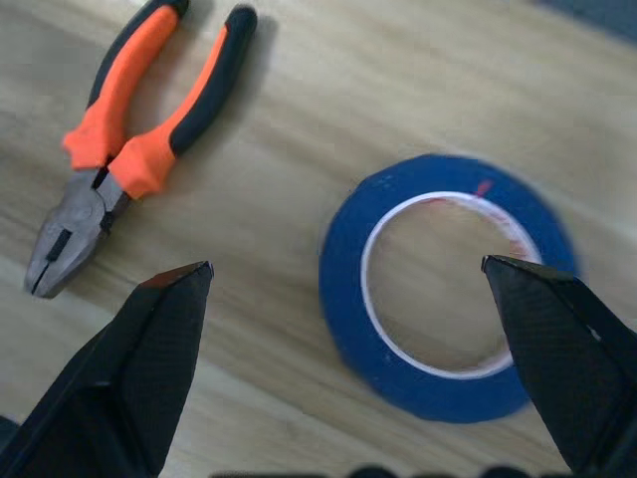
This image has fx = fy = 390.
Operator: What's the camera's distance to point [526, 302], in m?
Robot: approximately 0.085 m
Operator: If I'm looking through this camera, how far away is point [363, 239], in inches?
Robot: approximately 6.4 in
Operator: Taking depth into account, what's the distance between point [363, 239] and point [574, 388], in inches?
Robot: approximately 4.0 in
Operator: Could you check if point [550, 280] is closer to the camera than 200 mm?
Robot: yes
